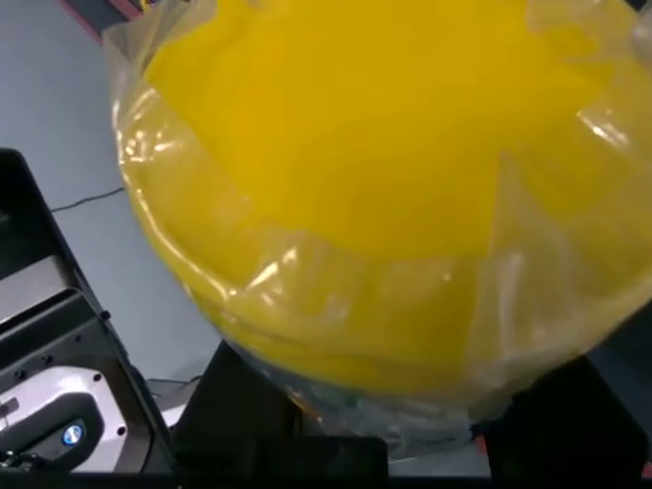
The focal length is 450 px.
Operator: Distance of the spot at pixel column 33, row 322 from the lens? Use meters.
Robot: 0.463 meters.
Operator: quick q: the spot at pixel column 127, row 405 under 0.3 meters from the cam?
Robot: No.
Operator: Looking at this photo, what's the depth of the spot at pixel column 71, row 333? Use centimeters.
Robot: 48.0 centimeters.
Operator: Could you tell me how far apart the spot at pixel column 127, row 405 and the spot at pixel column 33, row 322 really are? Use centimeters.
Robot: 13.0 centimeters.
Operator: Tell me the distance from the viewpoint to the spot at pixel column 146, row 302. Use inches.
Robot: 55.1 inches.
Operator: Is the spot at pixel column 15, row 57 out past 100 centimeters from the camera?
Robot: Yes.
